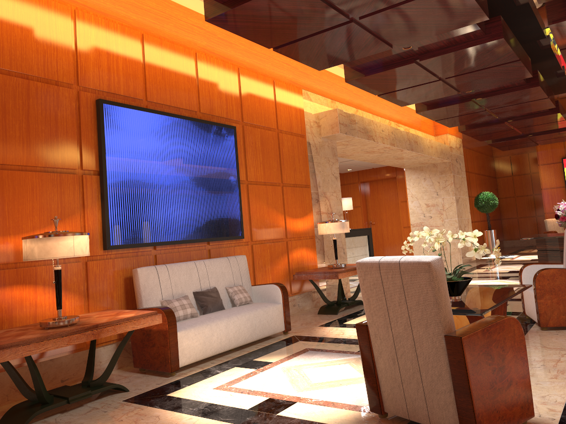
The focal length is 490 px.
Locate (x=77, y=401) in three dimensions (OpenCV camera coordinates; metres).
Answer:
(-1.47, 1.50, 3.50)

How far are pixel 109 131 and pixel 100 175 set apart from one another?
0.44 metres

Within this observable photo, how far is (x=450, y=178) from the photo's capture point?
43.0ft

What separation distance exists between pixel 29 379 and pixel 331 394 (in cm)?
247

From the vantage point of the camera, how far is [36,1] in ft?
14.3

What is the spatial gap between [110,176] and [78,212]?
1.54ft

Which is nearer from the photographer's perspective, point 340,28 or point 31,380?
point 31,380

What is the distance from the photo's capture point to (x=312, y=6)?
468 cm

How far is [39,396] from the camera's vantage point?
3.35m

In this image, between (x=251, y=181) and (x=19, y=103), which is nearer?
(x=19, y=103)

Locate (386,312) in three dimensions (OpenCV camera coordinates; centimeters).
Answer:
(57, 67, 273)

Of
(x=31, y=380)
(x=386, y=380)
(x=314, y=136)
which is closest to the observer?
(x=386, y=380)

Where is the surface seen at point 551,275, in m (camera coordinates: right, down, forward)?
(2.61, 0.81, 4.74)

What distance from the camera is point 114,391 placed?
12.9 ft

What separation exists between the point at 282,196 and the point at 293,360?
307cm

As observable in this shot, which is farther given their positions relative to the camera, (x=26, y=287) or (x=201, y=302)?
(x=201, y=302)

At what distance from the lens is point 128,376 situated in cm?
435

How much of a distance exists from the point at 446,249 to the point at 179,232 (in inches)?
378

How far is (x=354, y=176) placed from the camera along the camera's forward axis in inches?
639

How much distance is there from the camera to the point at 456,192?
13162 mm

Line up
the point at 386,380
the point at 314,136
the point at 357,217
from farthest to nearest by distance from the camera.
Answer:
1. the point at 357,217
2. the point at 314,136
3. the point at 386,380

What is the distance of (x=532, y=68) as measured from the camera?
1021 cm

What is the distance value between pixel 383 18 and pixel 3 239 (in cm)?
410
